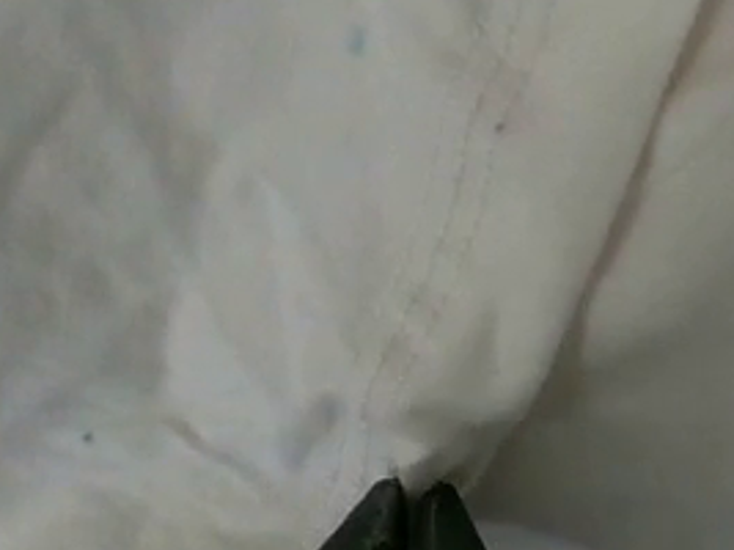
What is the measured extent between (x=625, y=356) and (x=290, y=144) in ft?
0.156

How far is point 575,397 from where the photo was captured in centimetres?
13.1

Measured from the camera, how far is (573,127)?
0.113m

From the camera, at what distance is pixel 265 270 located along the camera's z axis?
0.142m

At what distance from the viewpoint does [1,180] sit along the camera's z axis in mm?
145

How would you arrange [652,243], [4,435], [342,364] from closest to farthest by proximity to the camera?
1. [652,243]
2. [342,364]
3. [4,435]

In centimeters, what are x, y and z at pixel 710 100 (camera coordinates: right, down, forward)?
(3.5, -1.8, 10.9)

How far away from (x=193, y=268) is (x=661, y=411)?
0.064m

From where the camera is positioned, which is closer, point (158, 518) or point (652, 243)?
point (652, 243)

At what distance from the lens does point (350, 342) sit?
5.43 inches

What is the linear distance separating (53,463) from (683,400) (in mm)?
101

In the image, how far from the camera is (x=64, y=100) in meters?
0.139

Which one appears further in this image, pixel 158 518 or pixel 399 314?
pixel 158 518

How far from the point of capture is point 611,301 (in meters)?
0.122

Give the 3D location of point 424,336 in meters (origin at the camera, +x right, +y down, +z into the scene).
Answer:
(0.007, 0.008, 0.131)

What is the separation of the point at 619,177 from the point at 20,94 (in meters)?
0.074

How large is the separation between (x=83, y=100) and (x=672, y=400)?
0.265 feet

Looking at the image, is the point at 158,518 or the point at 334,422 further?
the point at 158,518

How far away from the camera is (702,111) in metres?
0.110

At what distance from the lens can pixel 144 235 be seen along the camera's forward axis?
0.148 meters

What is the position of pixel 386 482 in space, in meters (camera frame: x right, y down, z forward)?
(0.003, 0.027, 0.140)

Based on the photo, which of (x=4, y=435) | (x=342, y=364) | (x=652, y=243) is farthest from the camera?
(x=4, y=435)

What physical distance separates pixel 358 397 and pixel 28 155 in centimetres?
5.2
